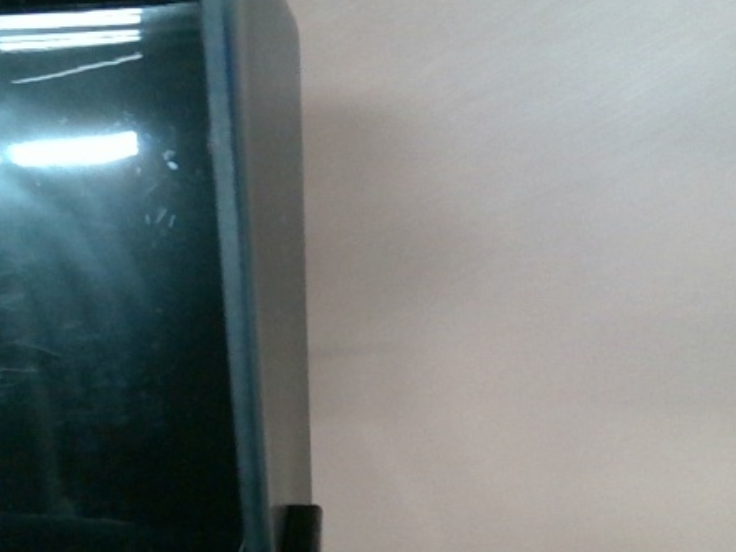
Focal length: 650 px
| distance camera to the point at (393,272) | 255 mm |
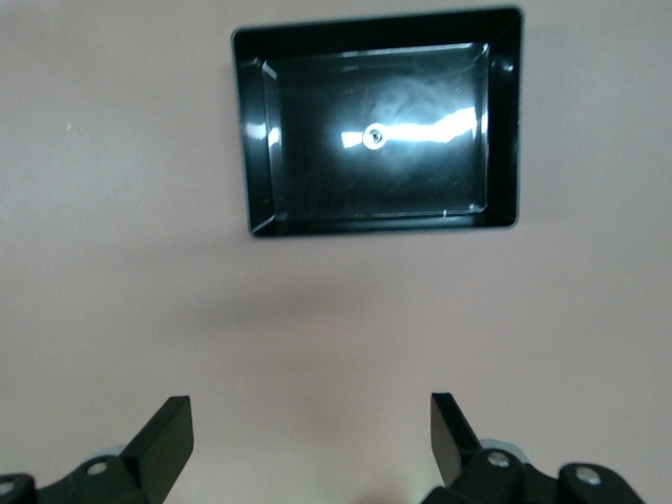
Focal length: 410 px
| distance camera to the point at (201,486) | 703 mm |
